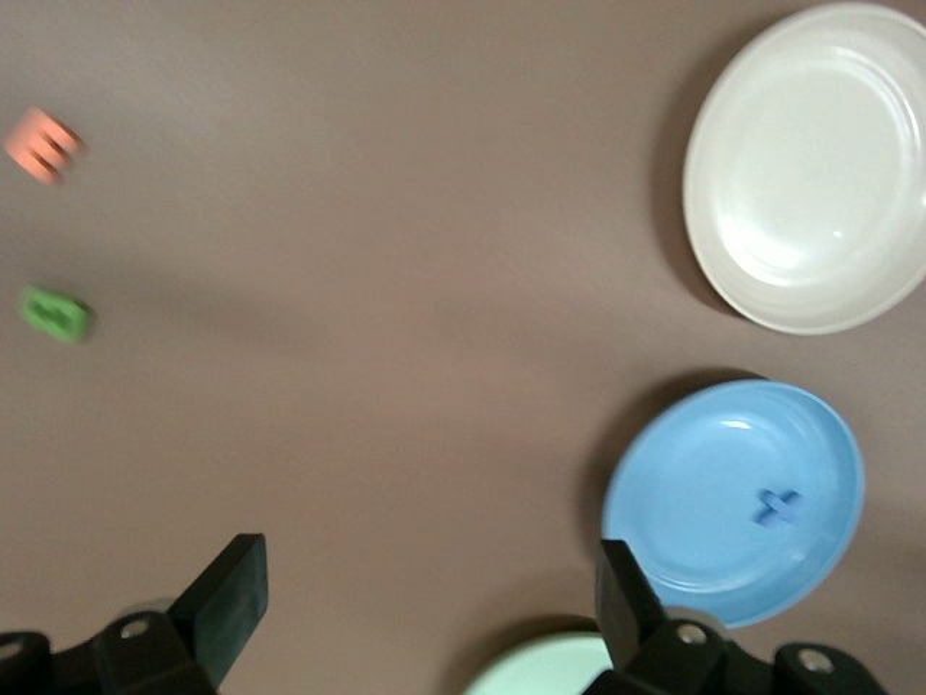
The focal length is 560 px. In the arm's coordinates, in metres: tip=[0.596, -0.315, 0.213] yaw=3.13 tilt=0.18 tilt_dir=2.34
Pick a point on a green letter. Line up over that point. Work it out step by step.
Green letter: at (55, 313)
Spot straight below the gripper: (410, 378)
Gap right in the picture ≈ -0.211 m
Gap up in the picture ≈ 0.053 m
Picture right, in the arm's axes = (cos(yaw), sin(yaw)) = (cos(3.13), sin(3.13)) = (-1.000, 0.012)
Picture up, in the arm's axes = (-sin(yaw), cos(yaw)) = (-0.012, -1.000)
Move = gap right × picture right + gap up × picture up = -0.211 × (-1.000, 0.012) + 0.053 × (-0.012, -1.000) = (0.210, -0.056) m
Goal = tip + move = (0.596, -0.315) + (0.210, -0.056) = (0.806, -0.371) m
Length of the move = √(0.210² + (-0.056)²) = 0.217 m
Already lined up (within 0.02 m)? 0.217 ≥ 0.02, so no
